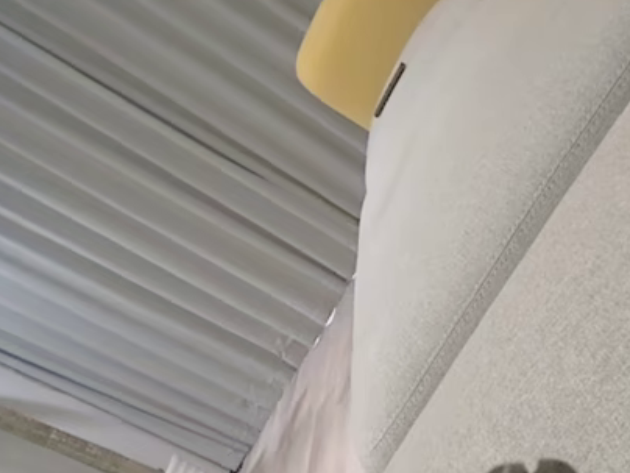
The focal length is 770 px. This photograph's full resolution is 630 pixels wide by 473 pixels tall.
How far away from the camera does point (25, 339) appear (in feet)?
14.352

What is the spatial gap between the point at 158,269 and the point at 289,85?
1.118 meters

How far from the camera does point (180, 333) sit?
14.064 feet

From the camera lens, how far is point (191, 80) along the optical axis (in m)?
3.969

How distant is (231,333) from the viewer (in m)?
4.263

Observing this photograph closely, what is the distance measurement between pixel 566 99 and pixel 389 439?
1.092ft

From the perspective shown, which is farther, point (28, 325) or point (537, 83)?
point (28, 325)

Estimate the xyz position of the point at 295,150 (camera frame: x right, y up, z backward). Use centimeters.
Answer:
(-7.2, 39.1, -400.2)

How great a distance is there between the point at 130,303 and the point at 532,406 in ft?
13.503

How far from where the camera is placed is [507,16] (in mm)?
1099

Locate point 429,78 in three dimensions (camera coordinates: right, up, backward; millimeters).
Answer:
(212, 283, -1493)

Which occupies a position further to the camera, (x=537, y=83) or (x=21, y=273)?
(x=21, y=273)

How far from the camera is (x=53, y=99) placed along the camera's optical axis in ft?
13.300

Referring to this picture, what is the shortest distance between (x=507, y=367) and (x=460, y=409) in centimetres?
4.1

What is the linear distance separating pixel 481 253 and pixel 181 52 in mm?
3449

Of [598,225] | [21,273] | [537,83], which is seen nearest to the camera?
[598,225]

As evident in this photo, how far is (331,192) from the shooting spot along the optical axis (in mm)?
4036

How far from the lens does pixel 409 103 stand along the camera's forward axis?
1.542 metres

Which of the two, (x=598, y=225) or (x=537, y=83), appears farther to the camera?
(x=537, y=83)

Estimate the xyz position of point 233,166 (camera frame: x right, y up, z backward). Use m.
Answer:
(-0.361, 0.310, -4.051)

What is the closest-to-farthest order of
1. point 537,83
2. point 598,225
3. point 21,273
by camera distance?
1. point 598,225
2. point 537,83
3. point 21,273

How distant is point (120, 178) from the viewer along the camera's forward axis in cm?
411.2

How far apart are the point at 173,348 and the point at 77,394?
583 millimetres
